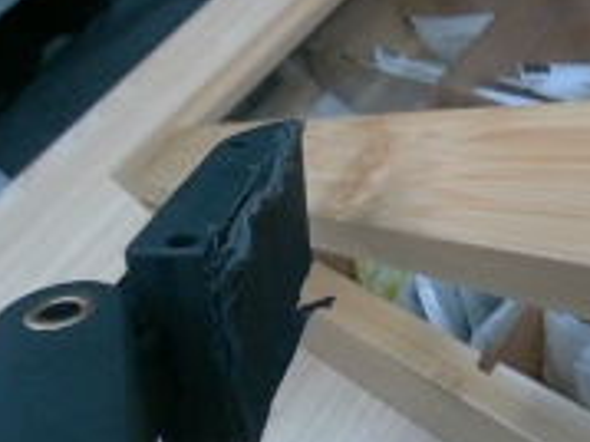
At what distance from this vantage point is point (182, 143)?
0.250m

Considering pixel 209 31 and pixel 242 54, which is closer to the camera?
pixel 242 54

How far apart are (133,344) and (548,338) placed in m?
0.115

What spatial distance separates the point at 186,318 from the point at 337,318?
0.364 feet

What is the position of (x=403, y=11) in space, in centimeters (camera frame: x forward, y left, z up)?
(29.5, -4.5, 8.8)

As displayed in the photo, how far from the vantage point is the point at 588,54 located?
0.250 meters

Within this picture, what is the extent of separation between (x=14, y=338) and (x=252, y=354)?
2.6 centimetres

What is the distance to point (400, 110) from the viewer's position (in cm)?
24.6

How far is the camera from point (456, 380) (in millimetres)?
160

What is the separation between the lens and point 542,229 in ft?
0.289

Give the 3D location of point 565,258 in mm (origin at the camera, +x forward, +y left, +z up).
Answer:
(82, -32, -5)

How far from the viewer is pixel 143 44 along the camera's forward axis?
2047 mm

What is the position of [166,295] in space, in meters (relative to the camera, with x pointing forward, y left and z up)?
(0.081, 0.013, -0.008)

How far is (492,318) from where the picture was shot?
0.183 meters

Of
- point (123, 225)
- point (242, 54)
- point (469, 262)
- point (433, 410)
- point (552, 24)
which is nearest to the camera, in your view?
point (469, 262)

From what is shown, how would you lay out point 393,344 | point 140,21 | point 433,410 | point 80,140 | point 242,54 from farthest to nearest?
point 140,21 > point 80,140 > point 242,54 > point 433,410 > point 393,344

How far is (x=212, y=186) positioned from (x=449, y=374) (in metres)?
0.091

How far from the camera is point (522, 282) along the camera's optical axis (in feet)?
0.314

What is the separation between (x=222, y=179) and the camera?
95 millimetres

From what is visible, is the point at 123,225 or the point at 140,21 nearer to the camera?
the point at 123,225

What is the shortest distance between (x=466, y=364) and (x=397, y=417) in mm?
92

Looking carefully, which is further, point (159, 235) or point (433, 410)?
point (433, 410)

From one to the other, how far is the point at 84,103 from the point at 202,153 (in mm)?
1845
